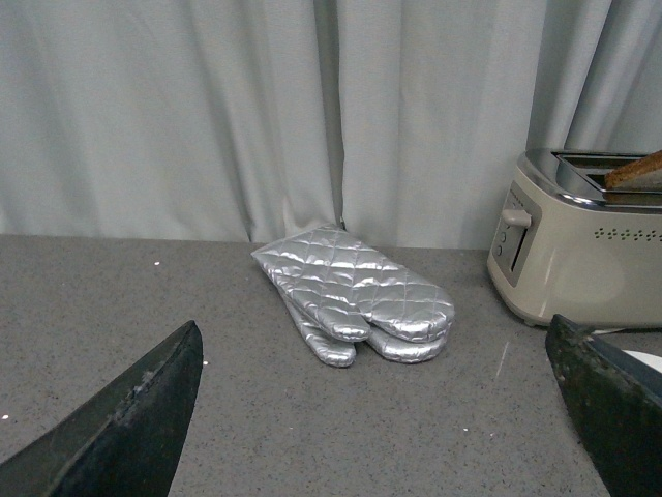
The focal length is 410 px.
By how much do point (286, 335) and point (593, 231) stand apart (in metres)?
0.364

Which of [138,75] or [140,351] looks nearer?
[140,351]

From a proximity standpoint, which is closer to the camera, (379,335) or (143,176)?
(379,335)

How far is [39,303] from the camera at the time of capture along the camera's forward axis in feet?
1.786

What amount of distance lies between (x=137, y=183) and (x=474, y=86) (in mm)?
513

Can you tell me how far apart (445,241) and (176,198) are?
1.444ft

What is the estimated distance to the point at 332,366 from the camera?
0.468 meters

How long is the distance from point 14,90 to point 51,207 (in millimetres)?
181

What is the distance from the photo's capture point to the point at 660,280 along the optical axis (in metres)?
0.464

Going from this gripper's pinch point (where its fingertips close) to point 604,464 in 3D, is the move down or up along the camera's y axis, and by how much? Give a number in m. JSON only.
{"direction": "down", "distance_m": 0.023}

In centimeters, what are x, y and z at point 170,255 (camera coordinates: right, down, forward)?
(-25.4, 0.1, 65.3)

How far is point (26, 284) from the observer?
22.86 inches

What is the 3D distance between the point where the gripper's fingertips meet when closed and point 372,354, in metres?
0.398

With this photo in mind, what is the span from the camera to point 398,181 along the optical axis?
628 millimetres

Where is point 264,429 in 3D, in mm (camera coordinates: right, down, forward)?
(-64, 168, 396)

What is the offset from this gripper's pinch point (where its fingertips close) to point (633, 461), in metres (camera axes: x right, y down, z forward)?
(0.045, 0.019, -0.027)

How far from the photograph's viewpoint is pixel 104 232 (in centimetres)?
69.1

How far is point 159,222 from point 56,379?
0.302m

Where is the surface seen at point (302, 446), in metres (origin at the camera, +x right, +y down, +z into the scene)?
(-0.026, 0.178, 0.381)

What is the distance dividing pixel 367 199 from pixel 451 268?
0.554 feet

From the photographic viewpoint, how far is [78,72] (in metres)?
0.552

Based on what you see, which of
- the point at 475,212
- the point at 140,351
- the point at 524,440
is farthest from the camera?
the point at 475,212

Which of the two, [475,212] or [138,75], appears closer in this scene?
[138,75]

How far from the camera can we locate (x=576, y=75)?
535 millimetres

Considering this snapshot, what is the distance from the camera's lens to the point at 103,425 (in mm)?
65

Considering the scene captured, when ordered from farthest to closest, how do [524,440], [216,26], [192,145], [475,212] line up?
1. [475,212]
2. [192,145]
3. [216,26]
4. [524,440]

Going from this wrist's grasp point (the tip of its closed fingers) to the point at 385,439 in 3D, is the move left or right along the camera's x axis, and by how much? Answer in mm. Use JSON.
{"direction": "right", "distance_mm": 42}
